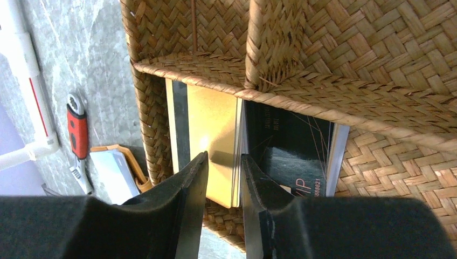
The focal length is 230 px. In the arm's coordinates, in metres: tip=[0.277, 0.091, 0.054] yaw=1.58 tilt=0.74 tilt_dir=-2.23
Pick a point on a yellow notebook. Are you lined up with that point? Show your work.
Yellow notebook: pixel (208, 132)
Spot straight below the gripper: (223, 157)
Gap right in the image: about -0.011 m
Gap up in the image: about 0.015 m
Image right, in the arm's axes = (cos(yaw), sin(yaw)) = (cos(1.58), sin(1.58)) = (-0.009, 1.000)
Image up, in the arm's axes = (-sin(yaw), cos(yaw)) = (-1.000, -0.009)
Move = gap right * image right + gap up * image up = -0.011 * (-0.009, 1.000) + 0.015 * (-1.000, -0.009) = (-0.015, -0.011) m
Target = tip + move = (0.277, 0.091) + (-0.015, -0.011) = (0.262, 0.080) m
Length of the move = sqrt((-0.015)^2 + (-0.011)^2) = 0.019 m
Lined up (within 0.02 m)? 0.019 < 0.02, so yes
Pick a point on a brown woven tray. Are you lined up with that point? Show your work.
Brown woven tray: pixel (346, 61)
Spot straight below the gripper: (223, 157)
Gap right in the image: about 0.053 m
Gap up in the image: about 0.060 m
Image right, in the arm's axes = (cos(yaw), sin(yaw)) = (cos(1.58), sin(1.58)) = (-0.009, 1.000)
Image up, in the arm's axes = (-sin(yaw), cos(yaw)) = (-1.000, -0.009)
Move = gap right * image right + gap up * image up = 0.053 * (-0.009, 1.000) + 0.060 * (-1.000, -0.009) = (-0.060, 0.052) m
Target = tip + move = (0.277, 0.091) + (-0.060, 0.052) = (0.217, 0.143) m
Length of the move = sqrt((-0.060)^2 + 0.052^2) = 0.079 m
Lined up (within 0.02 m)? 0.079 >= 0.02, so no
